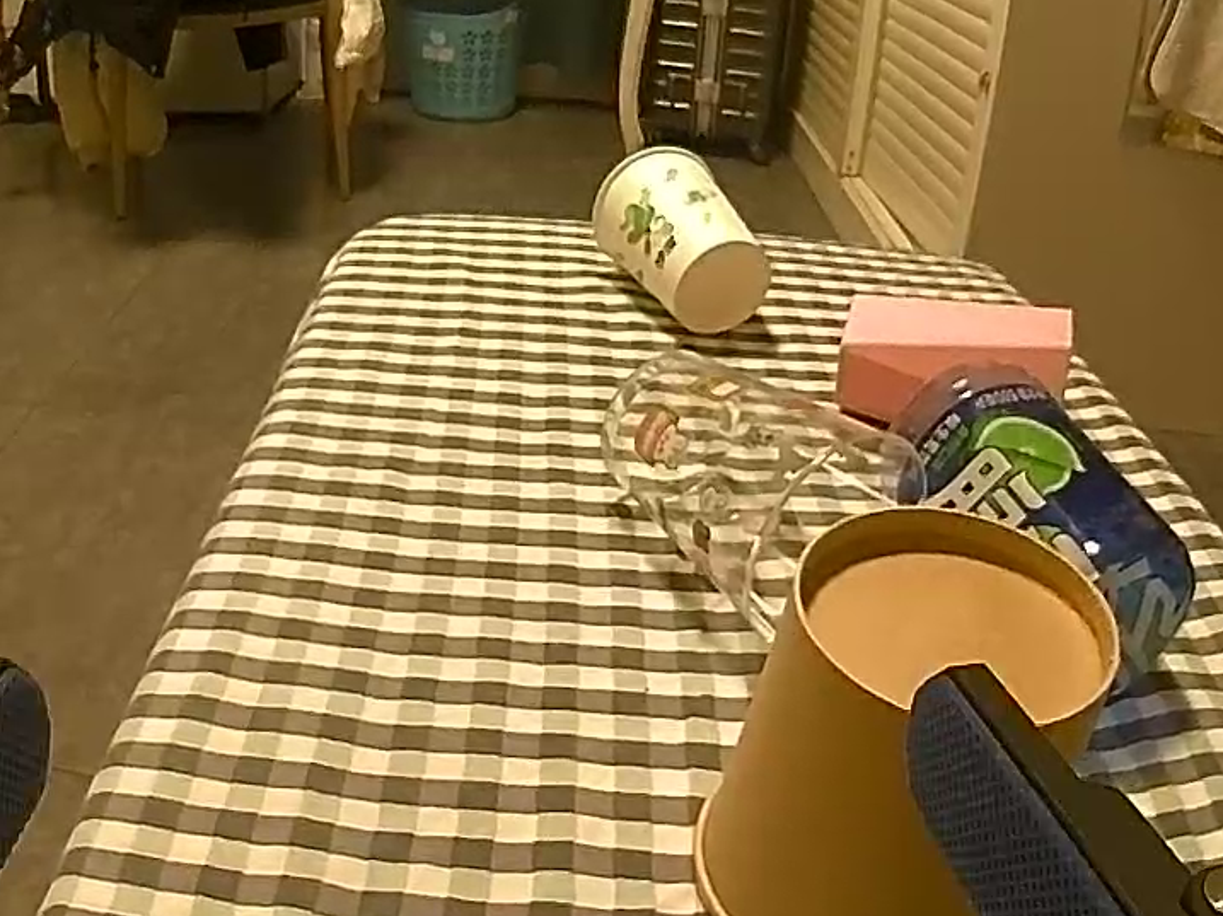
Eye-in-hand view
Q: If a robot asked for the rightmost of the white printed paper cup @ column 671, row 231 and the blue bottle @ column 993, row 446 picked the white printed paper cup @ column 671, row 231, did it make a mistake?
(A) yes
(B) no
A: (A)
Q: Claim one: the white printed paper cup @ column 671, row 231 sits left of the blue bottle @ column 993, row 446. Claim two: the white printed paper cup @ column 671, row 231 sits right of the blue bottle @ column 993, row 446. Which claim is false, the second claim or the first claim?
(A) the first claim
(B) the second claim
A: (B)
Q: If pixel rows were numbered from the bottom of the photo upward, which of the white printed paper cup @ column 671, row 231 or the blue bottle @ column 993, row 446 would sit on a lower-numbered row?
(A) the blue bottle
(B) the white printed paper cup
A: (A)
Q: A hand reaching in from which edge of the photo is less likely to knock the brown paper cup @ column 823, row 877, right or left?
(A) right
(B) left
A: (B)
